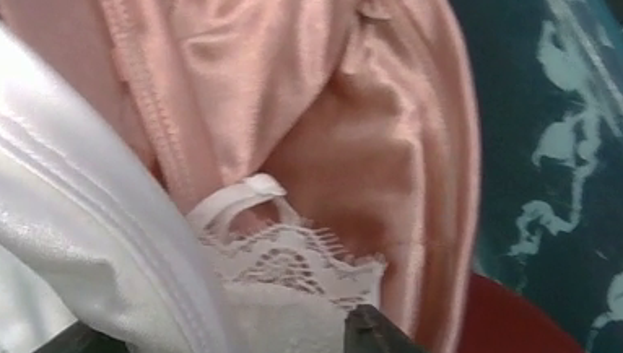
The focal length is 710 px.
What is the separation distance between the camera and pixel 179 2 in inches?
8.15

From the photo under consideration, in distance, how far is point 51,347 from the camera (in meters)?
0.108

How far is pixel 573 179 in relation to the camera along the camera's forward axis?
26.6 cm

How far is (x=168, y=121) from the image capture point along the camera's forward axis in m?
0.190

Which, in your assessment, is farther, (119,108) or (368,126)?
(368,126)

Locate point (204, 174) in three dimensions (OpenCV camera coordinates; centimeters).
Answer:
(-3.0, 0.0, 19.3)

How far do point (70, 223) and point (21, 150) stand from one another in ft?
0.047

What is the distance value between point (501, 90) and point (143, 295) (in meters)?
0.189

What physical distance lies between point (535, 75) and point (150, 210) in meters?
0.192

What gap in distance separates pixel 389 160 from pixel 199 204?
0.185 ft

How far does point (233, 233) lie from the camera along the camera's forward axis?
0.623 ft

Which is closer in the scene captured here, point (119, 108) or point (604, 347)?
point (119, 108)

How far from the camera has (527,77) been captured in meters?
0.269

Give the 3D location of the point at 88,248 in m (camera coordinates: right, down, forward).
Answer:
(-0.036, 0.012, 0.112)

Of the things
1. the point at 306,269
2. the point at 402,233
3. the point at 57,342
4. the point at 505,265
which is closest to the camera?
the point at 57,342

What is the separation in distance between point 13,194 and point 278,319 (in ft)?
0.219

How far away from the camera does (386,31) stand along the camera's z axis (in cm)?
21.0

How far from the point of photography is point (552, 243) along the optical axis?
0.262 meters

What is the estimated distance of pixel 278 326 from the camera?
0.505ft

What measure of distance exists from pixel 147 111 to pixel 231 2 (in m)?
0.045

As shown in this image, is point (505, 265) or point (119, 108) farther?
point (505, 265)

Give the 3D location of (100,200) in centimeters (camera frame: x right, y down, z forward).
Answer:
(-3.5, 0.4, 11.4)

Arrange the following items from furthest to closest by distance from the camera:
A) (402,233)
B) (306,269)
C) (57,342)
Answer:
(402,233), (306,269), (57,342)
